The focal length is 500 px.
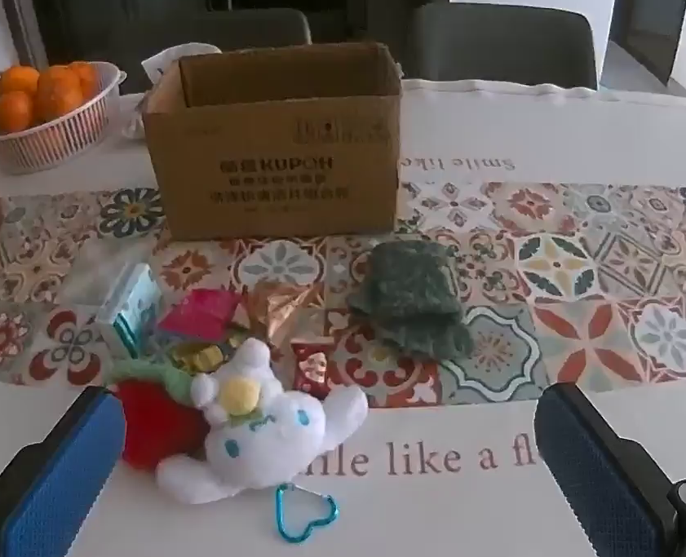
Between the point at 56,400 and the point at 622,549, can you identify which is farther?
the point at 56,400

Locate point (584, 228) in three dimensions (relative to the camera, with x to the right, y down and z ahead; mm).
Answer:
(268, -51, 510)

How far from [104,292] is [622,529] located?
0.487 m

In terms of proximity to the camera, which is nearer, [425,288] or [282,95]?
[425,288]

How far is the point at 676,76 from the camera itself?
2.449 metres

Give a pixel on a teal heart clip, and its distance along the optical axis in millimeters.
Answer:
[295,534], 304 millimeters

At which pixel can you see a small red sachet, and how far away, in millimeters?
[313,368], 379 millimeters

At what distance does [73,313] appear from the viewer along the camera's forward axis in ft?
1.453

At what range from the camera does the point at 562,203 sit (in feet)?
1.783

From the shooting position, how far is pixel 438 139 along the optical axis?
643 mm

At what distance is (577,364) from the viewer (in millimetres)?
390

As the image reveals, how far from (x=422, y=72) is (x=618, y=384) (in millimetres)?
627

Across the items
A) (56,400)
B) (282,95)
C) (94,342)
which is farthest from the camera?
(282,95)

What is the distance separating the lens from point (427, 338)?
0.398m

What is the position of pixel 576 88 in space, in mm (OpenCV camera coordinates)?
(415, -328, 774)

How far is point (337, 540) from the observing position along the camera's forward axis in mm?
302

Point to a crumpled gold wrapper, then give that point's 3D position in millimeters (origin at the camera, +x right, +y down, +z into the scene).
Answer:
[276,319], at (-51, 32, 391)

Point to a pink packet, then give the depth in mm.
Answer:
[203,315], 398 mm

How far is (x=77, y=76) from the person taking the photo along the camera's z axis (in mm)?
639

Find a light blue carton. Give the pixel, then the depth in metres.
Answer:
(134,311), 0.393 metres

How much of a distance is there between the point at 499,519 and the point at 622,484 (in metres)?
0.271

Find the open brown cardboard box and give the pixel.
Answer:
[276, 172]

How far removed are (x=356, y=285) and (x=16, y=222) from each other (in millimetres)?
449
